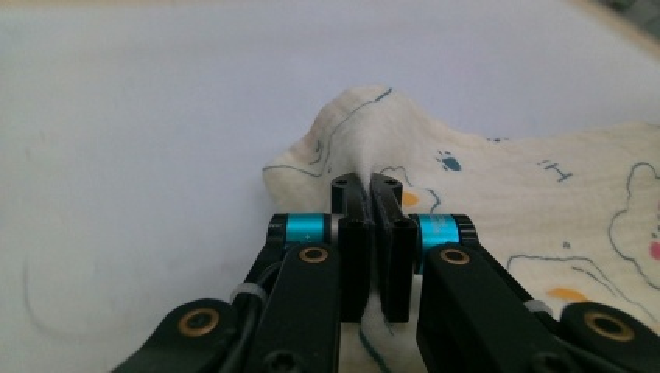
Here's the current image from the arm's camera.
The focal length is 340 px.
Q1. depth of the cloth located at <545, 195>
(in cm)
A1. About 16.2 cm

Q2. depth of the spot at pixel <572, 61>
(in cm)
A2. About 27.3 cm

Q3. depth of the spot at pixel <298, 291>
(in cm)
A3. About 5.9 cm

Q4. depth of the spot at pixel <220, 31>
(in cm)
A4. About 22.4 cm

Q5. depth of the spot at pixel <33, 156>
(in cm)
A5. About 14.8 cm

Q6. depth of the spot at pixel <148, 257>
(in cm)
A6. About 13.0 cm

